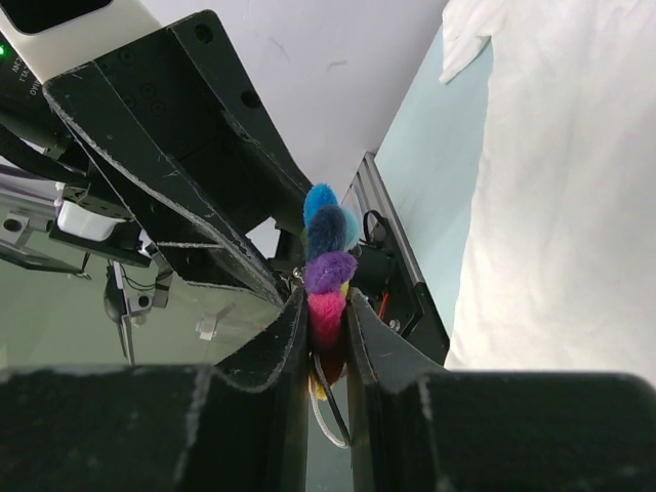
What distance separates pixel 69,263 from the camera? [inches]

34

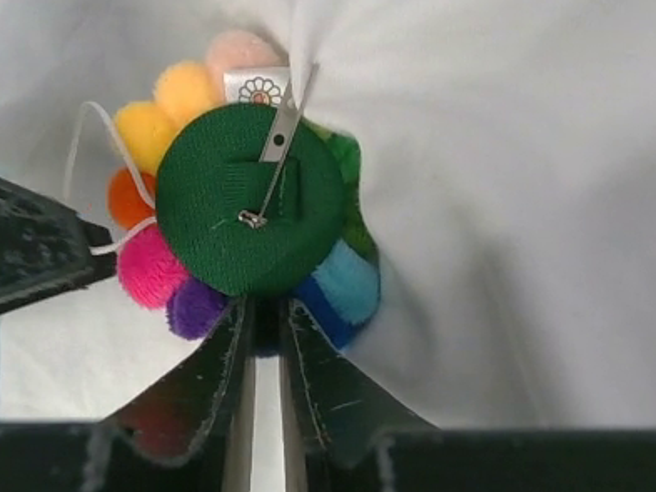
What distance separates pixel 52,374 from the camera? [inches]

8

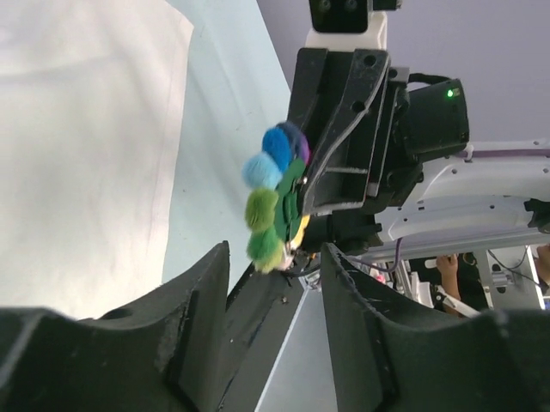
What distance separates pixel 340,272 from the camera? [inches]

4

